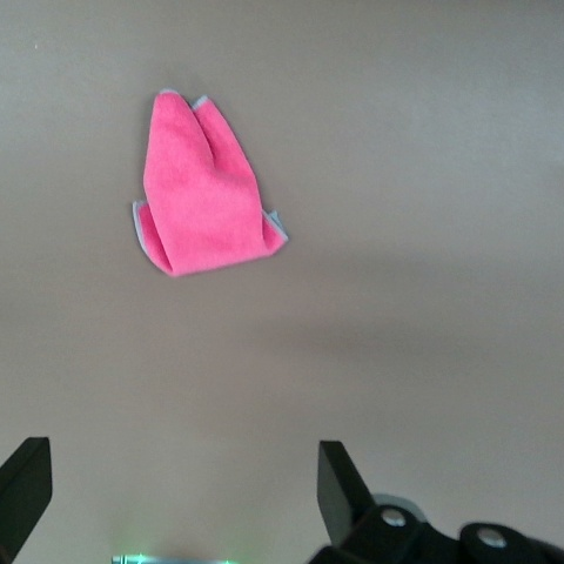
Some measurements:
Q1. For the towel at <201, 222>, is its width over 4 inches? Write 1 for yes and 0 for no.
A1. 1

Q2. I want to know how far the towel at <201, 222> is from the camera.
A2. about 0.517 meters

